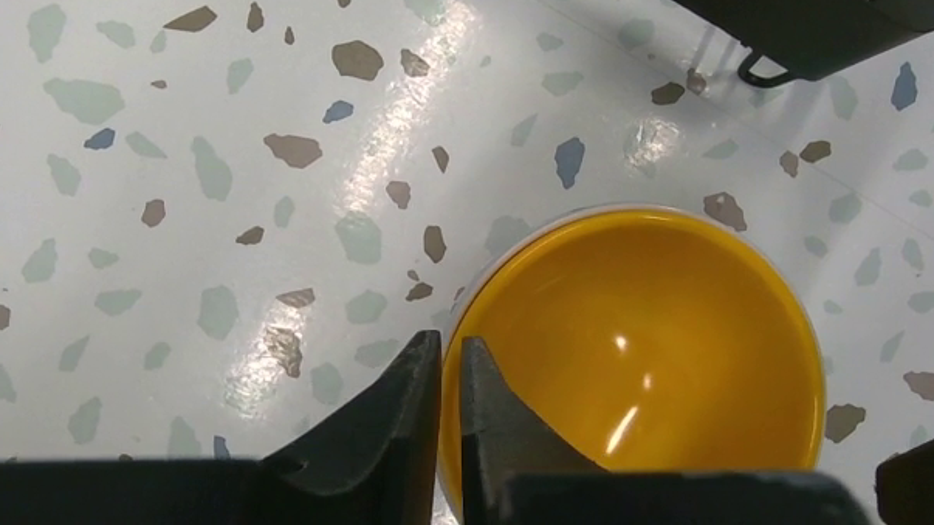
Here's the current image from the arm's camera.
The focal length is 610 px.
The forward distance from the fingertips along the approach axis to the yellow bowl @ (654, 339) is 2.1 centimeters.
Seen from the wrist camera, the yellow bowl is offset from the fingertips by 6.0 centimeters right.
